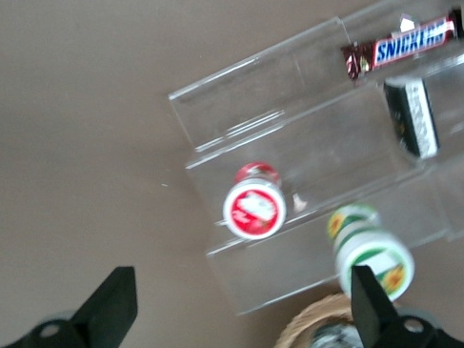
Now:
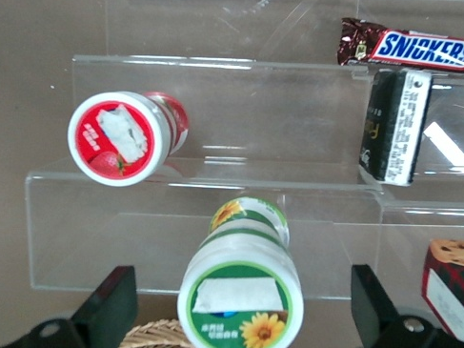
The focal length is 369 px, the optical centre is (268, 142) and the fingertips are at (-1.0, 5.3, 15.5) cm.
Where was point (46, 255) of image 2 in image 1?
[238, 294]
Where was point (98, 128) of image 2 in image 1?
[242, 210]
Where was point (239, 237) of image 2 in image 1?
[356, 237]
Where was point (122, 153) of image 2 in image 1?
[262, 217]
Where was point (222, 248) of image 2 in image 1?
[351, 248]
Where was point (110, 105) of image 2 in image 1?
[243, 194]
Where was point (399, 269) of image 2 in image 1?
[457, 205]
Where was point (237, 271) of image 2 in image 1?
[365, 256]
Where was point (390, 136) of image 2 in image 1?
[413, 130]
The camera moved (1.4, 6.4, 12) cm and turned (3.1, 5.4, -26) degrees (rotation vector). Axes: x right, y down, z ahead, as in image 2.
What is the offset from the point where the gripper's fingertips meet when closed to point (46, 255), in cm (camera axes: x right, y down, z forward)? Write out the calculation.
Same point in image 1: (238, 294)
Lens distortion: small
Without the rotation = (238, 294) rotated by (-3.1, -5.4, 26) degrees = (131, 283)
Shift in x = 131 - 46 = 85 px
Pixels from centre = 131 - 268 = -137 px
Depth = (focal length · move right - pixels from centre · move ahead) / shift = (369 · 1.4 - (-137) · 12) / 85 = (516.6 - (-1644)) / 85 = 2160.6 / 85 = 25.4 cm
Right of the camera ≈ -15.5 cm
Down from the camera ≈ 7.9 cm
Offset = (right, down, depth) - fingertips = (-15.5, 7.9, 25.4) - (-1.0, 5.3, 15.5) = (-14.5, 2.6, 9.9) cm
Would closing now pinch that exact spot? no
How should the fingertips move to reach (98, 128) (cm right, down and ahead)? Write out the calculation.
Same point in image 1: (242, 210)
Lens distortion: small
Without the rotation = (242, 210) rotated by (-3.1, -5.4, 26) degrees = (175, 205)
Shift in x = 175 - 98 = 77 px
Pixels from centre = 175 - 268 = -93 px
Depth = (focal length · move right - pixels from centre · move ahead) / shift = (369 · 1.4 - (-93) · 12) / 77 = (516.6 - (-1116)) / 77 = 1632.6 / 77 = 21.2 cm
Right of the camera = (x - centre x) · depth / focal length = (98 - 268) · 21.2 / 369 = -9.8 cm
Down from the camera = (y - centre y) · depth / focal length = (128 - 142) · 21.2 / 369 = -0.8 cm
Offset = (right, down, depth) - fingertips = (-9.8, -0.8, 21.2) - (-1.0, 5.3, 15.5) = (-8.8, -6.1, 5.7) cm
Would closing now pinch that exact spot? no
